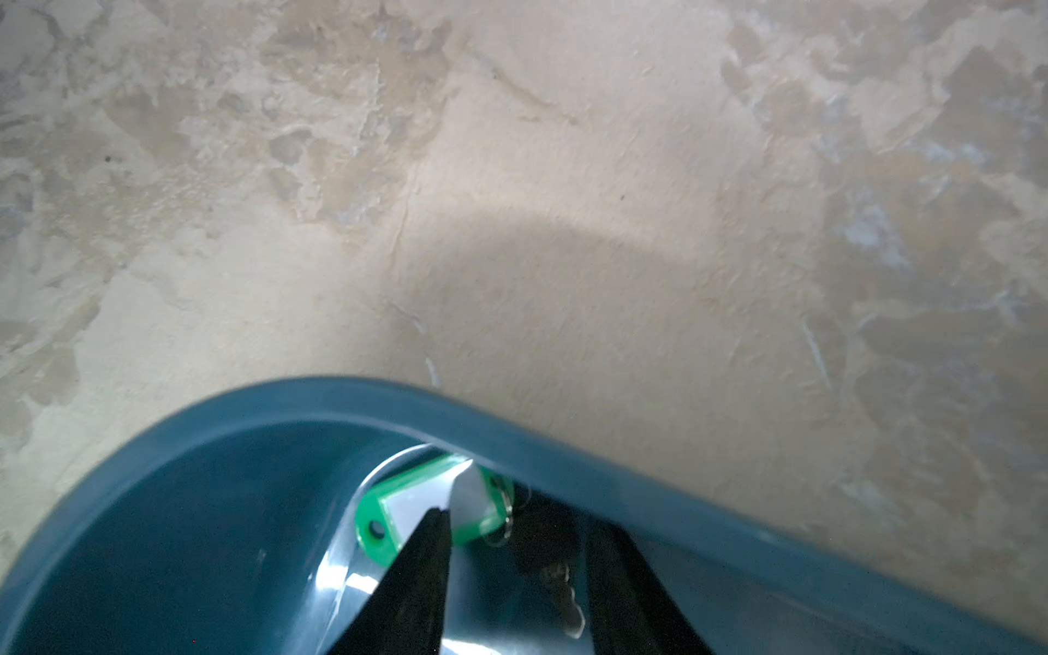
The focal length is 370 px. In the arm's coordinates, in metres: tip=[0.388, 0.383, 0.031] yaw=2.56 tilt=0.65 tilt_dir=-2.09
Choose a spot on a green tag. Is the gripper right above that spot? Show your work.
Green tag: pixel (394, 503)
Spot straight below the gripper: (520, 525)
Gap right in the picture: about -0.035 m
Gap up in the picture: about 0.006 m
Picture right, in the arm's axes = (cos(yaw), sin(yaw)) = (cos(2.56), sin(2.56)) = (-0.836, 0.549)
Picture up, in the arm's axes = (-sin(yaw), cos(yaw)) = (-0.549, -0.836)
Move = gap right * picture right + gap up * picture up = -0.035 * (-0.836, 0.549) + 0.006 * (-0.549, -0.836) = (0.026, -0.024) m
Target = tip + move = (0.388, 0.383) + (0.026, -0.024) = (0.414, 0.359) m
Distance to move = sqrt(0.026^2 + (-0.024)^2) = 0.035 m
Lined up (within 0.02 m)? 0.035 >= 0.02, so no
